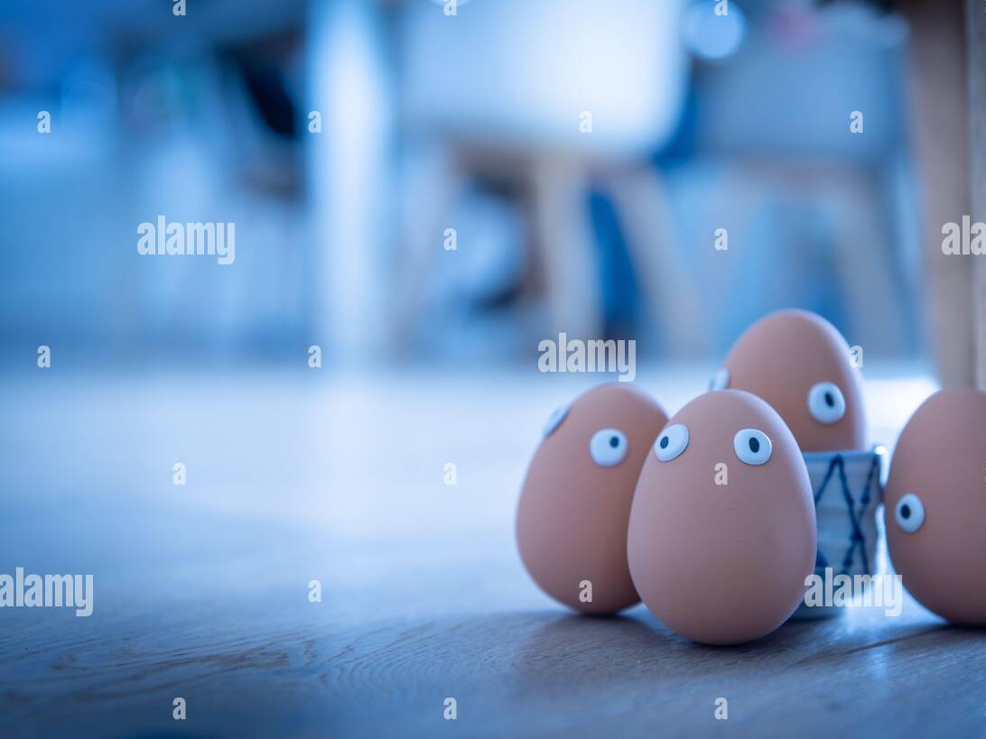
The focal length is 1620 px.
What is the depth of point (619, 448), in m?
0.385
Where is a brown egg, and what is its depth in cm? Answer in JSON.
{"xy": [722, 521], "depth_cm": 36.4}
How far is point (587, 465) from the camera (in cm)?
38.6
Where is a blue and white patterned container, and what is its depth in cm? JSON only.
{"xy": [845, 514], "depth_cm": 38.3}
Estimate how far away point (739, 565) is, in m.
0.363
